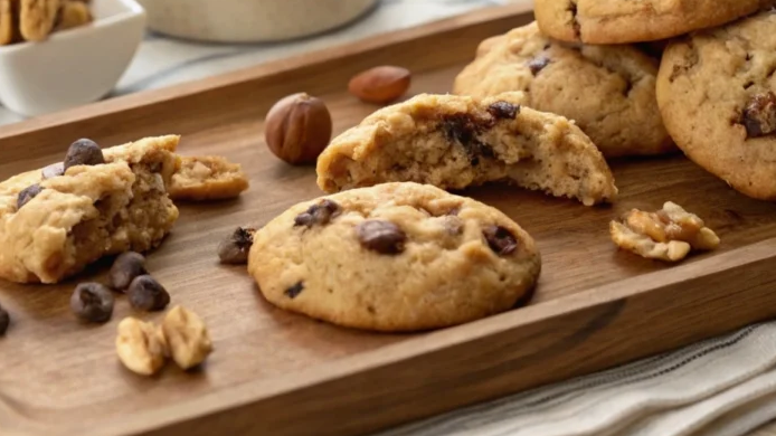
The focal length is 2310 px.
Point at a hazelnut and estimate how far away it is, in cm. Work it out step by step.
Pixel: (297, 128)
Edge pixels: (283, 160), (314, 97)
Span in the image = √((314 - 283)² + (160 - 97)²) = 70 px
Actual span ≈ 1.7 cm
Distance = focal length · actual span / span in the image = 2310 · 1.7 / 70 = 56.1 cm
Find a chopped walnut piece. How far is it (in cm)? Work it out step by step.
Pixel: (662, 233)
Edge pixels: (611, 230), (718, 236)
Span in the image = √((718 - 611)² + (236 - 230)²) = 107 px
Actual span ≈ 2.4 cm
Distance = focal length · actual span / span in the image = 2310 · 2.4 / 107 = 51.8 cm
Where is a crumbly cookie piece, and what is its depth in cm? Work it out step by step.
Pixel: (466, 149)
Edge pixels: (329, 144), (602, 155)
Span in the image = √((602 - 329)² + (155 - 144)²) = 273 px
Actual span ≈ 6.4 cm
Distance = focal length · actual span / span in the image = 2310 · 6.4 / 273 = 54.2 cm
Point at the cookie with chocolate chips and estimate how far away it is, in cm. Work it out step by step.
Pixel: (393, 258)
Edge pixels: (251, 258), (539, 261)
Span in the image = √((539 - 251)² + (261 - 258)²) = 288 px
Actual span ≈ 6.2 cm
Distance = focal length · actual span / span in the image = 2310 · 6.2 / 288 = 49.7 cm
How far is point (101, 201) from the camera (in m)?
0.52
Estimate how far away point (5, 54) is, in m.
0.58
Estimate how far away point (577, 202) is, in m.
0.54
